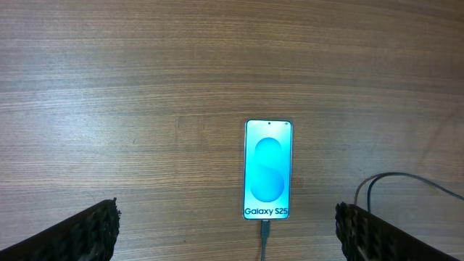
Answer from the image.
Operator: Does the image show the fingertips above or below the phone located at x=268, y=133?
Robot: below
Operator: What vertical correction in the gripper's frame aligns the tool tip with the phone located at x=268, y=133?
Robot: down by 8.4 centimetres
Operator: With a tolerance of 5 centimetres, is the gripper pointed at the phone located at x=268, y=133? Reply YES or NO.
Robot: NO
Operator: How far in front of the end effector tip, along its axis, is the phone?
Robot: about 23.9 centimetres
